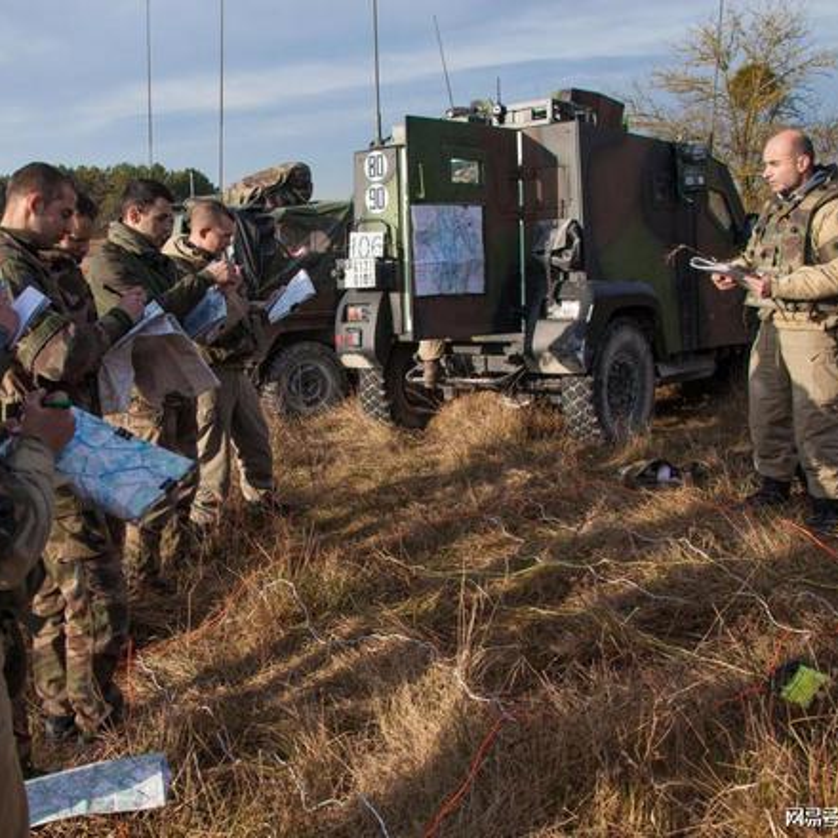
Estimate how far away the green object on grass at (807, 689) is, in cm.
273.6
